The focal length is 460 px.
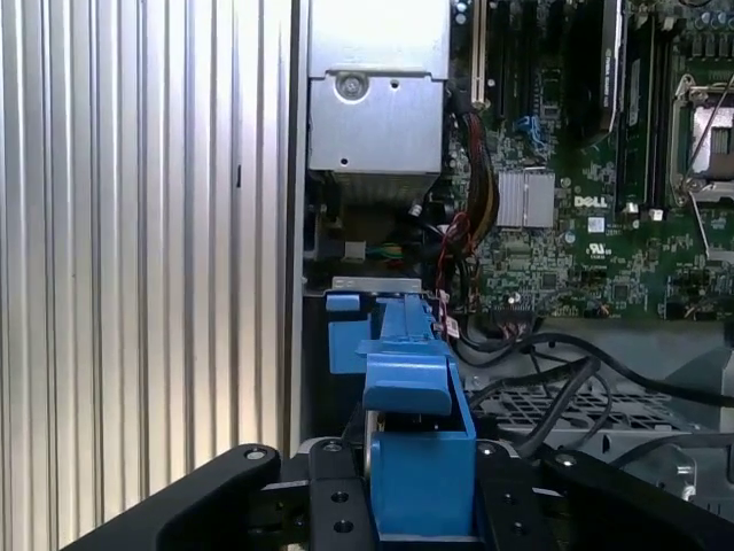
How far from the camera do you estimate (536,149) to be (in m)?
0.356

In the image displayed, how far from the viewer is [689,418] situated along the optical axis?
0.306m

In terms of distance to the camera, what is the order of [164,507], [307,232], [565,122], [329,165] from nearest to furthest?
[164,507]
[329,165]
[307,232]
[565,122]

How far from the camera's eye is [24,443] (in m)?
0.379

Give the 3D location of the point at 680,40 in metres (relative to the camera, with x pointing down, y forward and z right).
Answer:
(-0.188, 0.351, 0.246)

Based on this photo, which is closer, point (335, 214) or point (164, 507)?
point (164, 507)

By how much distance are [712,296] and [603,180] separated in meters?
0.128

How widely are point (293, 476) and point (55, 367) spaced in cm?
36.9

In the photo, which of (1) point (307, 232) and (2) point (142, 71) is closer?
(1) point (307, 232)

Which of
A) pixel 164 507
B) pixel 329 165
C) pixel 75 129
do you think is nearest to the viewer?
pixel 164 507

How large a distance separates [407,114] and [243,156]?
20.7 centimetres

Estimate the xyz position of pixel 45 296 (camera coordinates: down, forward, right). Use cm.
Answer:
(1.3, 37.6, -26.9)

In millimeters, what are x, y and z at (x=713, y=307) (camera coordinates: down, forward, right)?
(20, 360, 279)

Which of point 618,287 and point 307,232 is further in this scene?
point 618,287

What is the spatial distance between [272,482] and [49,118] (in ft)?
1.338

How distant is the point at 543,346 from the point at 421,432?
1.012 feet

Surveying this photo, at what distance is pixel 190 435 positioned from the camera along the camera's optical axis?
0.381 metres

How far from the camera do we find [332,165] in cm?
21.2

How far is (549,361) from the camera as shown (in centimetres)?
37.8

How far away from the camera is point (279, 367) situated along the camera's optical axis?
382 millimetres

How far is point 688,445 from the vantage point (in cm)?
25.4

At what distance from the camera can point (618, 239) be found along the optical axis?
1.184ft

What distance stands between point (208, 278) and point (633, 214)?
350 mm
